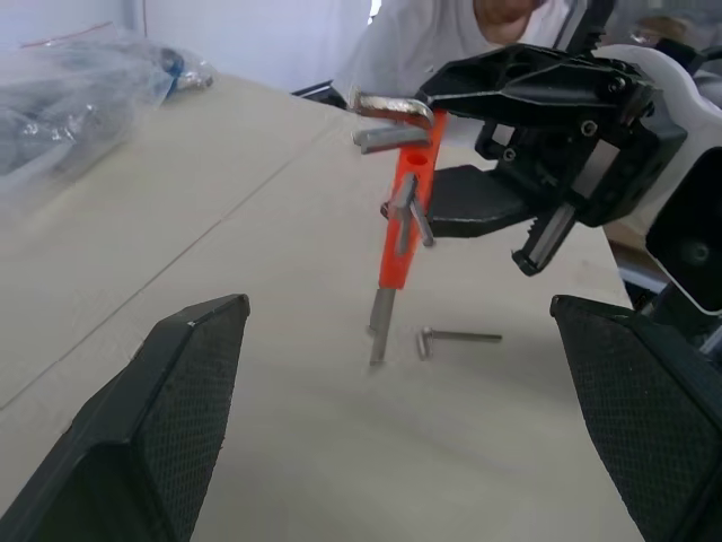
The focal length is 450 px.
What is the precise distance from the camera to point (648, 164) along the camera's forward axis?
13.1 centimetres

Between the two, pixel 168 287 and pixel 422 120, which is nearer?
pixel 422 120

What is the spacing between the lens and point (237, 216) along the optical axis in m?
0.399

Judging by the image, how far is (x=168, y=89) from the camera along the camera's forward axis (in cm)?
55.2

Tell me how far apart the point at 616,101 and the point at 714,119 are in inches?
1.30

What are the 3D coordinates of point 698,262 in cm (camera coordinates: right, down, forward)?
(10.8, -0.4, 14.1)

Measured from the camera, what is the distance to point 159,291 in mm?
308

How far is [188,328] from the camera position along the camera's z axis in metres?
0.074

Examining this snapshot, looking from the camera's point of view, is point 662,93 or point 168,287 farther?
point 168,287

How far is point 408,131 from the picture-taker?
3.96 inches

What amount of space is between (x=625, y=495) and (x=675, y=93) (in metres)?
0.128

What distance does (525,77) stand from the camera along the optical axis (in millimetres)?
120

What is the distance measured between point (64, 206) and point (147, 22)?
31.63 inches

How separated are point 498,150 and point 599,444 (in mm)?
122

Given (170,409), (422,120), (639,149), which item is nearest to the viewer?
(170,409)

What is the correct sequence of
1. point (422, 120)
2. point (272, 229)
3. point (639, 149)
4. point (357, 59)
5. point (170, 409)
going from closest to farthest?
point (170, 409) → point (422, 120) → point (639, 149) → point (272, 229) → point (357, 59)

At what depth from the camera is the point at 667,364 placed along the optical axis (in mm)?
67

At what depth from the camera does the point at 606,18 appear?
176 mm

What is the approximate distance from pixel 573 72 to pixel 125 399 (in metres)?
0.139

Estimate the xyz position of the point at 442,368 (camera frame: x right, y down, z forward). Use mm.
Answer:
(56, 65, 304)

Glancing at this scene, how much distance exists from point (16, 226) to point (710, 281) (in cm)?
41.5

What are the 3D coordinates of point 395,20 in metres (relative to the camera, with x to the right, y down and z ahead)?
(0.071, -0.504, 0.882)

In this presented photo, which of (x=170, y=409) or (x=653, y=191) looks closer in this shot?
(x=170, y=409)
